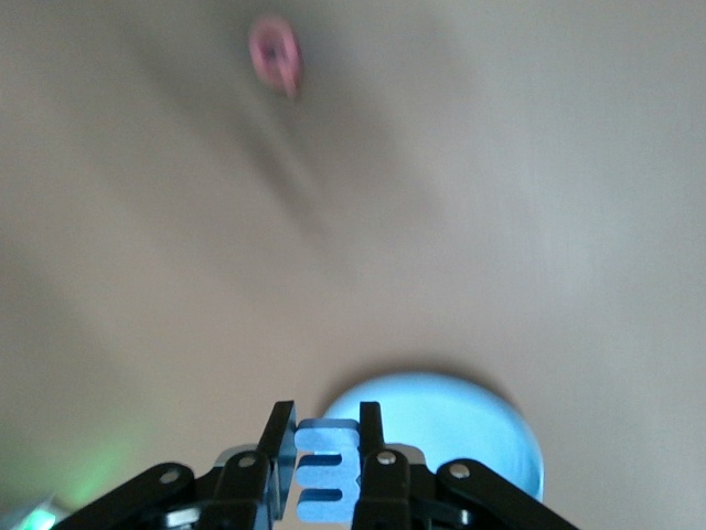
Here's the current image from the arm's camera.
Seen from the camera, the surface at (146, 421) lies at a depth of 17 in.
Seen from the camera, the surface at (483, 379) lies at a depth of 14 in.
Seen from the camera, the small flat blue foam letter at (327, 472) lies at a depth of 6 in.
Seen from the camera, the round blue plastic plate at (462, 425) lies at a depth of 14 in.
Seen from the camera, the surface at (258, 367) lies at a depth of 15 in.
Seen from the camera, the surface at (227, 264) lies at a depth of 14 in.
